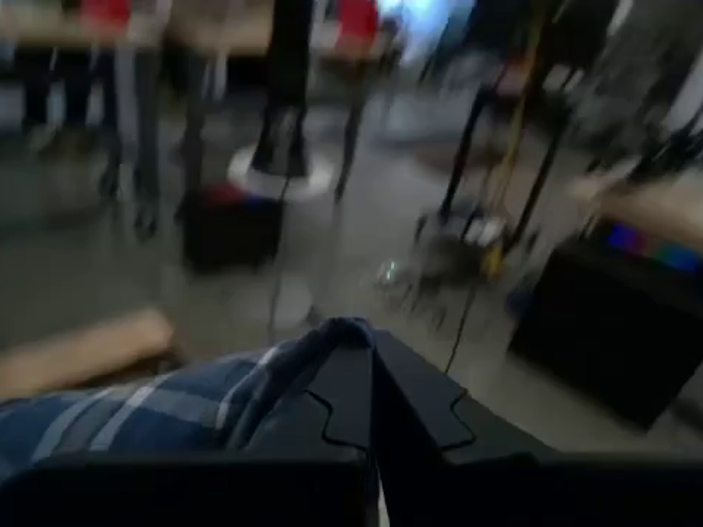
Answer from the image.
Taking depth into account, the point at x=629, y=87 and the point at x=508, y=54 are 0.76 m apart.
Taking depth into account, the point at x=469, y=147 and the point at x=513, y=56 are 0.60 m apart.
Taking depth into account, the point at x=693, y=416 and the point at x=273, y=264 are 1.93 m apart.
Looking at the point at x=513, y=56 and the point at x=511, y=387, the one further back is the point at x=513, y=56.
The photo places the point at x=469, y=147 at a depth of 2.87 m.
